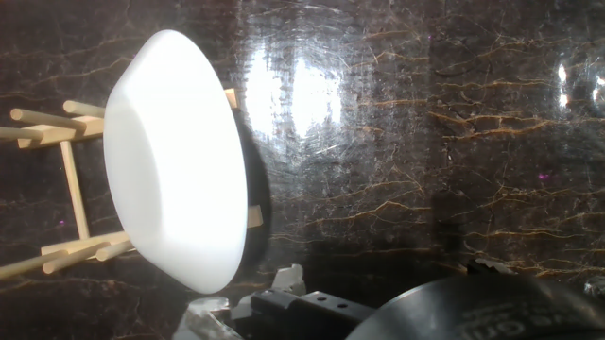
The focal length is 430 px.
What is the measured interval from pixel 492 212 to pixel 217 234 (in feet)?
0.93

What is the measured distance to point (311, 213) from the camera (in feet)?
1.39

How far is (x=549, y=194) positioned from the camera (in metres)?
0.42

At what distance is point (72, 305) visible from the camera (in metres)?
0.43

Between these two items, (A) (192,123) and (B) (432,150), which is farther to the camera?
(B) (432,150)

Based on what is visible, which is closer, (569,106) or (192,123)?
(192,123)

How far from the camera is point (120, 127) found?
1.008 ft

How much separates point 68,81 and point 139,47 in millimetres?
78

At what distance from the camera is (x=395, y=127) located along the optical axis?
422 millimetres

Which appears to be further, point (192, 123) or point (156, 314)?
point (156, 314)

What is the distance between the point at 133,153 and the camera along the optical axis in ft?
0.97

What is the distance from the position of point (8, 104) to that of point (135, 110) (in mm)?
232

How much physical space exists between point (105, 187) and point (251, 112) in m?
0.16

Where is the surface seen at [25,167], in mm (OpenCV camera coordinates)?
(-280, -5, 425)

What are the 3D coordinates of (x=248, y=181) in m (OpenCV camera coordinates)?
(-0.060, 0.009, 0.424)

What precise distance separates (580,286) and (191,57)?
1.374 ft

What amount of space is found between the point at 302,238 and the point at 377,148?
0.382 ft

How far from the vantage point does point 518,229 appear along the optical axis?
42.3 cm

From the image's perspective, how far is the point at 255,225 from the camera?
1.351ft

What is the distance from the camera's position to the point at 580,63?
0.42 metres

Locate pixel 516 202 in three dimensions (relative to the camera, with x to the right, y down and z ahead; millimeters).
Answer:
(204, 29, 423)
